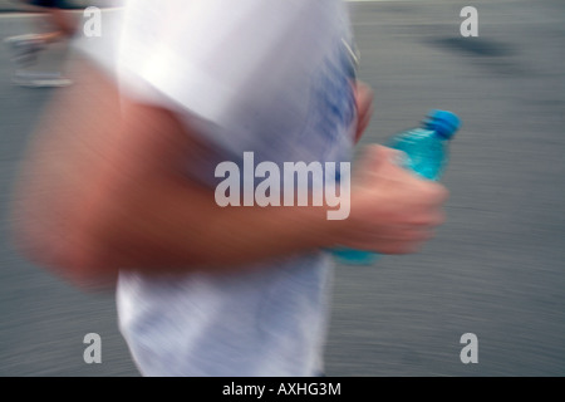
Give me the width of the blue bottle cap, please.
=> 0.03 m.
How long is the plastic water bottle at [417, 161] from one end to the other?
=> 0.23 m.
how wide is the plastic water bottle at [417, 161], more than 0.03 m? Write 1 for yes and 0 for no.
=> 1
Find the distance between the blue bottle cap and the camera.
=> 1.61 m.
